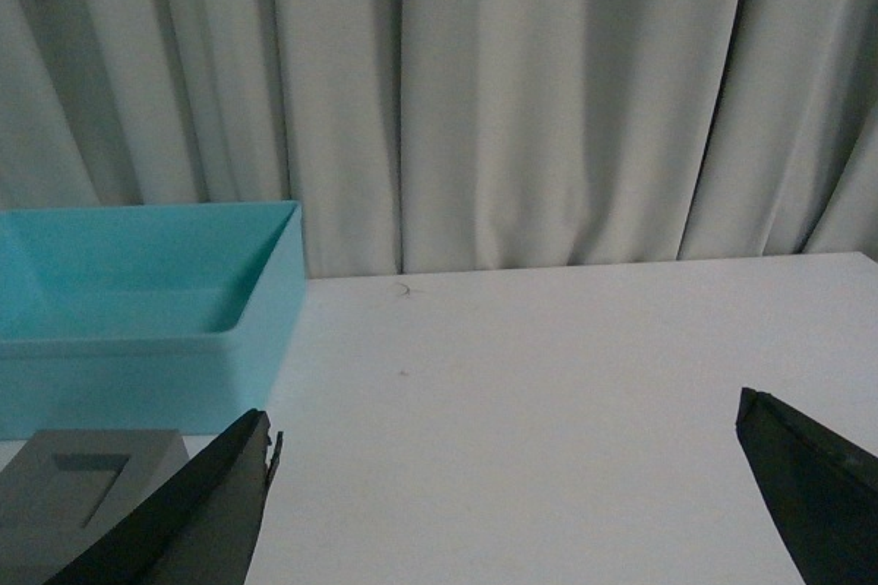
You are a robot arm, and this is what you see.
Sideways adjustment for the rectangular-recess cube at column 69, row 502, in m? 0.208 meters to the left
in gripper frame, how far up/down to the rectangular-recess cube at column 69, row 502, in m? 0.193 meters down
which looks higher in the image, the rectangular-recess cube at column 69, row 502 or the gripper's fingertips the gripper's fingertips
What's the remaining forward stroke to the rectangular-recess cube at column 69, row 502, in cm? ~13.7 centimeters
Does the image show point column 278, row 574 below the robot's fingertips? yes
